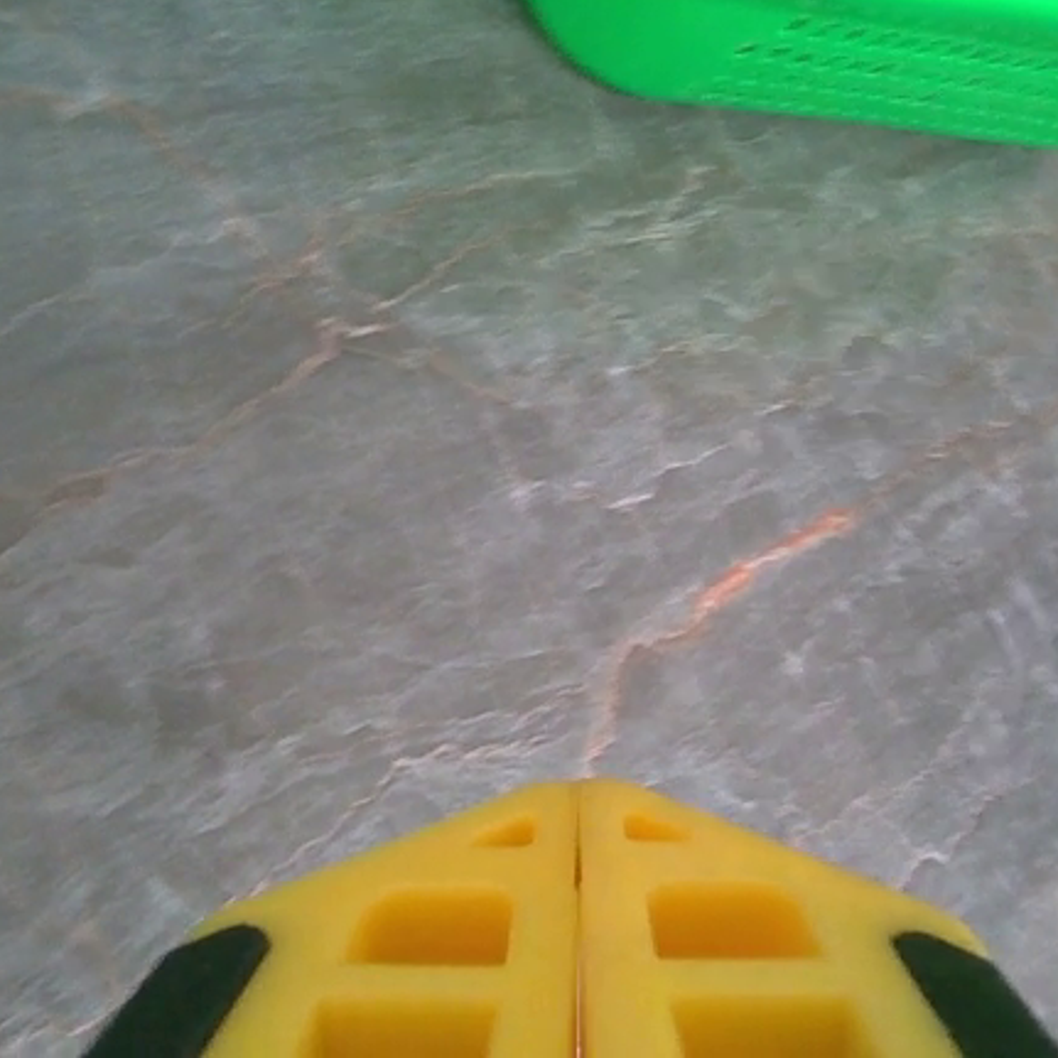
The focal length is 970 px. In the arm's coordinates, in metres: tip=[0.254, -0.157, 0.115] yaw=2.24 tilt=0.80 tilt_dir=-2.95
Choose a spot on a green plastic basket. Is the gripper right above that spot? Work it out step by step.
Green plastic basket: at (1049, 13)
Spot straight below the gripper: (351, 770)
Gap right in the picture ~ 0.095 m
Gap up in the picture ~ 0.128 m
Picture right, in the arm's axes = (cos(yaw), sin(yaw)) = (cos(2.24), sin(2.24)) = (-0.620, 0.784)
Picture up, in the arm's axes = (-sin(yaw), cos(yaw)) = (-0.784, -0.620)
Move = gap right * picture right + gap up * picture up = 0.095 * (-0.620, 0.784) + 0.128 * (-0.784, -0.620) = (-0.159, -0.005) m
Target = tip + move = (0.254, -0.157) + (-0.159, -0.005) = (0.095, -0.162) m
Length of the move = sqrt((-0.159)**2 + (-0.005)**2) = 0.159 m
Lined up (within 0.02 m)? 0.159 >= 0.02, so no
